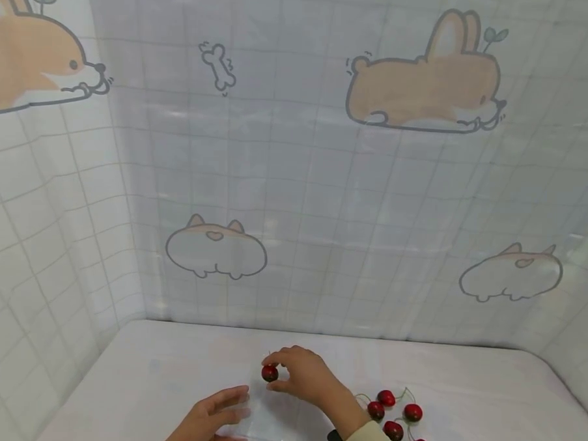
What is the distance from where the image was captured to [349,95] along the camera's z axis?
45.2cm

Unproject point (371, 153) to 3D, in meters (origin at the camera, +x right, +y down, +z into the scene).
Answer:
(0.128, -0.122, 0.496)

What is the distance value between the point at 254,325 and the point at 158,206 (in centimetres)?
38.8

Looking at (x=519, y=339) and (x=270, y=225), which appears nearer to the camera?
(x=270, y=225)

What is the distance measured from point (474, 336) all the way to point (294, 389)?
0.484 metres

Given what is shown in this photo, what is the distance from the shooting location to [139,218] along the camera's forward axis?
2.016 feet

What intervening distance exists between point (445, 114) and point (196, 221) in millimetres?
474

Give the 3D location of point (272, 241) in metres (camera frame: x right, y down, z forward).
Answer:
(-0.043, 0.046, 0.603)

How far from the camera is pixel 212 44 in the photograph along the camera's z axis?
430 mm

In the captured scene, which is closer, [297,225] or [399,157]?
[399,157]

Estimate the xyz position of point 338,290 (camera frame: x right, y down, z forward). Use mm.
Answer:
(97, 168, 662)

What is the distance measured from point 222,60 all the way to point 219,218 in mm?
292

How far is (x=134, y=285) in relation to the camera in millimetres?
702

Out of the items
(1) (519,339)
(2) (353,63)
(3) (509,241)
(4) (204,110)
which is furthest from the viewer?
(1) (519,339)

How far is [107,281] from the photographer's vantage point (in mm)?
652

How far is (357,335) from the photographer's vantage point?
29.27 inches

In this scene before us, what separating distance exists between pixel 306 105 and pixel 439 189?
27.3 cm

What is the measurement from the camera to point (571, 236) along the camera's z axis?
1.909 feet

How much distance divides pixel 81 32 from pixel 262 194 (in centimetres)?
37.7

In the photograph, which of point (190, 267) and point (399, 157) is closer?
point (399, 157)

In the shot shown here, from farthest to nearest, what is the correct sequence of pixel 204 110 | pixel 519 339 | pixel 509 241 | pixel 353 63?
pixel 519 339, pixel 509 241, pixel 204 110, pixel 353 63

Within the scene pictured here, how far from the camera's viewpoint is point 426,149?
485 millimetres

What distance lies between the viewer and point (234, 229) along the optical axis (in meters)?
0.588
